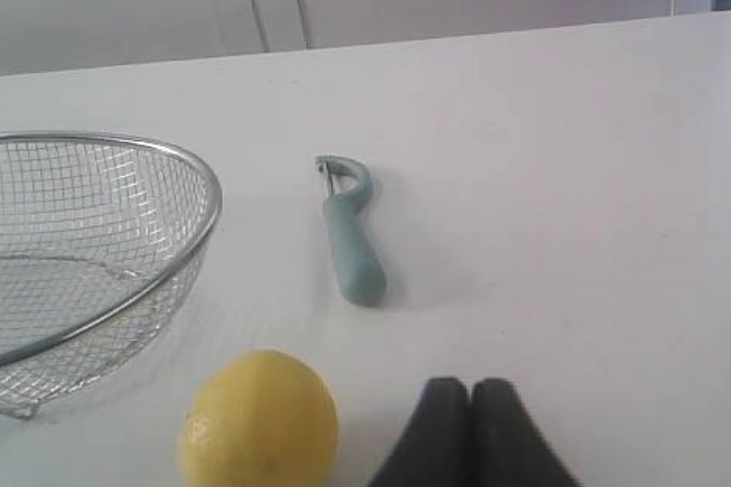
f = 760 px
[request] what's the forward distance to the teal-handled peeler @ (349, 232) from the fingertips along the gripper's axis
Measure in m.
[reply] 0.312 m
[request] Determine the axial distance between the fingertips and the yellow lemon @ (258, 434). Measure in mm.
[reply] 132 mm
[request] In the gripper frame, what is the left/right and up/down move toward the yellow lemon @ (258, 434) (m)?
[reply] left: 0.071 m; down: 0.091 m
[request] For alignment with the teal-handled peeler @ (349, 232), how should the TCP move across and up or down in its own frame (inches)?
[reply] left: 2.4 in; down: 3.2 in
